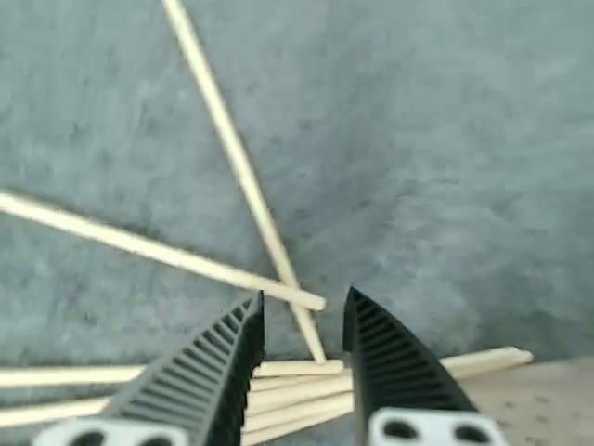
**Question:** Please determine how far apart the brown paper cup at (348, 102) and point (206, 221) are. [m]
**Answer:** not in the image

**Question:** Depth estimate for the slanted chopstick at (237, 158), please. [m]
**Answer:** 0.155 m

